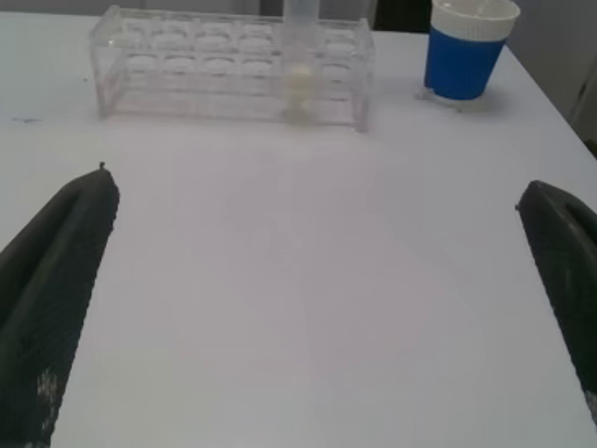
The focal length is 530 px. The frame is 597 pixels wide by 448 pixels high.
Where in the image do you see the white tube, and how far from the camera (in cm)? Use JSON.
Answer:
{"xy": [300, 23], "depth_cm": 44.5}

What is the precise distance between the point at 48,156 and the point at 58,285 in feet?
1.188

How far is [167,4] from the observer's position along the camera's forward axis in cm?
128.7

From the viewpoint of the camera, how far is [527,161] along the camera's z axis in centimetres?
45.5

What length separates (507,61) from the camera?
617mm

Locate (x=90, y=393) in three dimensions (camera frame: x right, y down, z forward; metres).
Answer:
(-0.106, 0.086, 0.265)

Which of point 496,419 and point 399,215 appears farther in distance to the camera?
point 399,215

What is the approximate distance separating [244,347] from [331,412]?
0.193 ft

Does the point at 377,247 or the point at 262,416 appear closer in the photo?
the point at 262,416

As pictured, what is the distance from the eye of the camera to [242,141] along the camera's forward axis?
44.8 cm

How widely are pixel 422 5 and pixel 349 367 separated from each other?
8.485 ft

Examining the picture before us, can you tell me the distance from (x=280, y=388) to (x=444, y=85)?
356mm

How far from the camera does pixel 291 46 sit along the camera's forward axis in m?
0.454

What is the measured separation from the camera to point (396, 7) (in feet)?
8.244

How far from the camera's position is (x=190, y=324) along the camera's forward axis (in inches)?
11.86

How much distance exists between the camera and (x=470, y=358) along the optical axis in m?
0.298

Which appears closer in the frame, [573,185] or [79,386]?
[79,386]

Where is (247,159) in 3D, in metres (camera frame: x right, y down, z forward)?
(-0.041, -0.052, 0.427)
